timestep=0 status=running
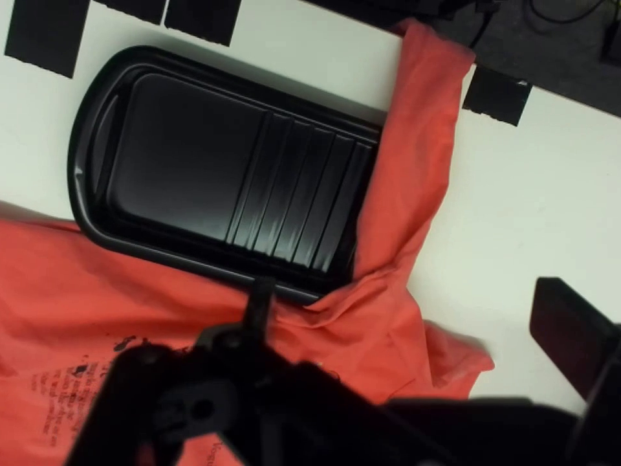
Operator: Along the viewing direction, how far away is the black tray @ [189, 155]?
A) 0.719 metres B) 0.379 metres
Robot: B) 0.379 metres
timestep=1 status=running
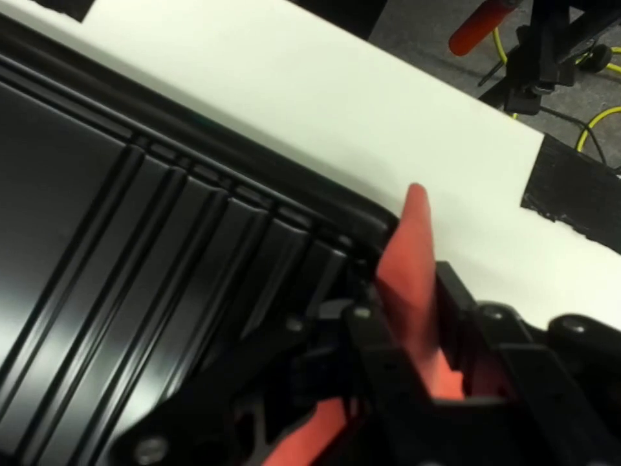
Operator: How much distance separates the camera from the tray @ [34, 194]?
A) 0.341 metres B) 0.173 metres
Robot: B) 0.173 metres
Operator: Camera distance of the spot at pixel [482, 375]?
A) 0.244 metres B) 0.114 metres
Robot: B) 0.114 metres
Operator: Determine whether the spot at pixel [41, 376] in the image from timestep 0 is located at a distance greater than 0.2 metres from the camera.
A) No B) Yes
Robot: B) Yes
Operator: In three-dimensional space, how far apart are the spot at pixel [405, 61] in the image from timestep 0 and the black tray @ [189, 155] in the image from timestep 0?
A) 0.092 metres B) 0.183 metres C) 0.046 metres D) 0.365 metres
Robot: B) 0.183 metres
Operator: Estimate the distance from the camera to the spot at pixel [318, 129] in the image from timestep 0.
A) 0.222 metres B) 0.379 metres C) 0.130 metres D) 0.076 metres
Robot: B) 0.379 metres
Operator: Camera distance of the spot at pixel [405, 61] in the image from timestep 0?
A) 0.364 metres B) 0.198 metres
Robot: A) 0.364 metres
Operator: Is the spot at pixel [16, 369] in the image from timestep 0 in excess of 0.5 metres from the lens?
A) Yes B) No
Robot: B) No
